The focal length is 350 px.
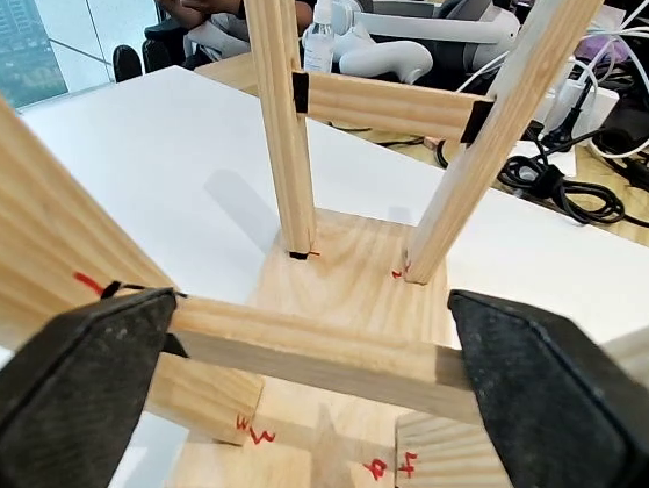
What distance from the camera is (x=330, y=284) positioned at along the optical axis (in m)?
0.266

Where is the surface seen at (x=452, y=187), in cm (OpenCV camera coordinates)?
(7.8, -3.4, 22.4)

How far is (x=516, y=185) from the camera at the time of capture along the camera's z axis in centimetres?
40.7

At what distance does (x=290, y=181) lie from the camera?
24.1 centimetres

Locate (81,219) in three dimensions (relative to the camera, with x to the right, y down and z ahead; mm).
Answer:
(-67, -7, 96)

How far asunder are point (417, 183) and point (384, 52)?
0.242 meters

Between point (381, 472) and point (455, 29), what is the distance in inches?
22.87

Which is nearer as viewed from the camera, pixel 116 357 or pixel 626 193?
pixel 116 357

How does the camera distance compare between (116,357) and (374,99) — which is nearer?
(116,357)

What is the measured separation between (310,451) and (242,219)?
0.217 m

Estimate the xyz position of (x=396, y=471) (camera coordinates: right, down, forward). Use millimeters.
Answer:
(37, 115, 171)

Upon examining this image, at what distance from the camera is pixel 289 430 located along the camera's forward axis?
179 millimetres

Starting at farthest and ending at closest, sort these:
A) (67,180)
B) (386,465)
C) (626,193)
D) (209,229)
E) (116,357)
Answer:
(626,193)
(209,229)
(386,465)
(67,180)
(116,357)

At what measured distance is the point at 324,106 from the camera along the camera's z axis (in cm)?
21.4

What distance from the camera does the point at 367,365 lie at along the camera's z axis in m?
0.090

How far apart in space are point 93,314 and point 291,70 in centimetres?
18.1

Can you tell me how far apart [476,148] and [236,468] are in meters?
0.215

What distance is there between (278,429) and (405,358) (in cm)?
12.1

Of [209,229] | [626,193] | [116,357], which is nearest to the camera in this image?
[116,357]

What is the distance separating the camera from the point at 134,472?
173 millimetres

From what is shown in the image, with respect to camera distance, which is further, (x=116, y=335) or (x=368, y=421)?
(x=368, y=421)

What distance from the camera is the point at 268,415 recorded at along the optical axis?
183 millimetres

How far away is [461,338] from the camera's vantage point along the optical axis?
0.306 feet
